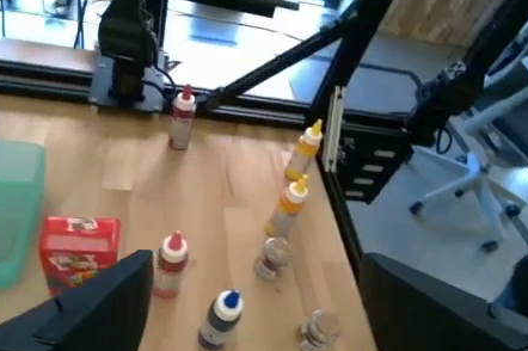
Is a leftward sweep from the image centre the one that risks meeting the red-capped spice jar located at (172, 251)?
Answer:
yes
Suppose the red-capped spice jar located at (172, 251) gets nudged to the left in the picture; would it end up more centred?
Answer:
no
